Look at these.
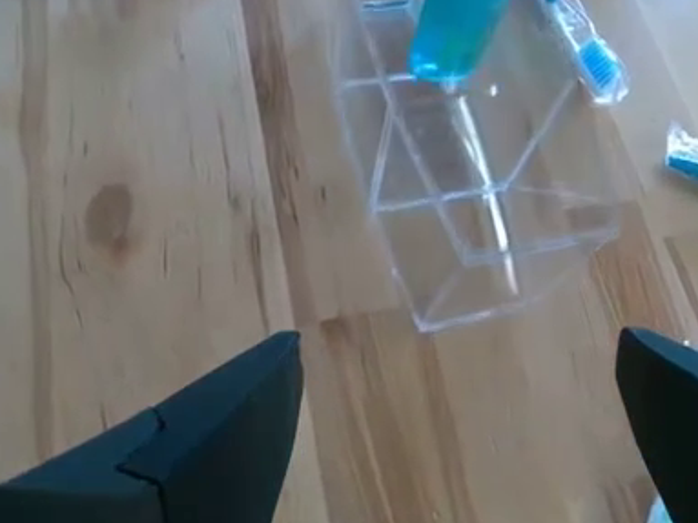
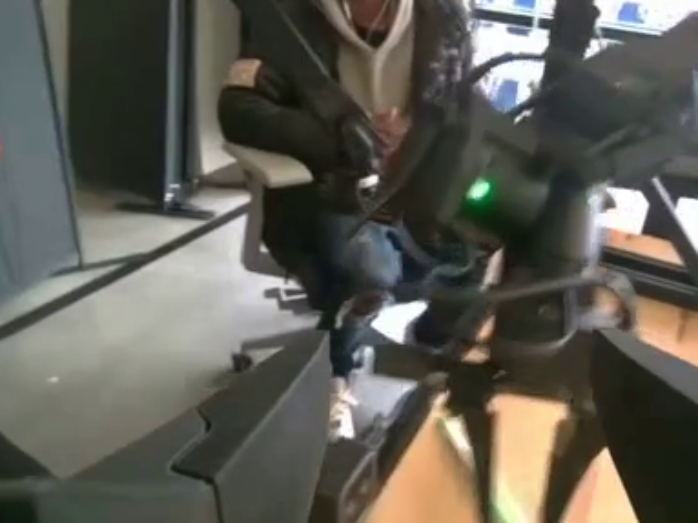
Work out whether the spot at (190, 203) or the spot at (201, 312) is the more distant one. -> the spot at (190, 203)
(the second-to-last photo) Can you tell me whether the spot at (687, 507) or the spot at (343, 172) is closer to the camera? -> the spot at (687, 507)
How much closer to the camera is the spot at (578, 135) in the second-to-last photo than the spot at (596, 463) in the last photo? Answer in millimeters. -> 136 millimeters
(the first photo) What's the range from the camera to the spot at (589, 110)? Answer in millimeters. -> around 290 millimeters
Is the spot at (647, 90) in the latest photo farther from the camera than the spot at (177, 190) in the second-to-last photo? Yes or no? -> yes
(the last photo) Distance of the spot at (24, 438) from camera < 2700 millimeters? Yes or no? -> yes
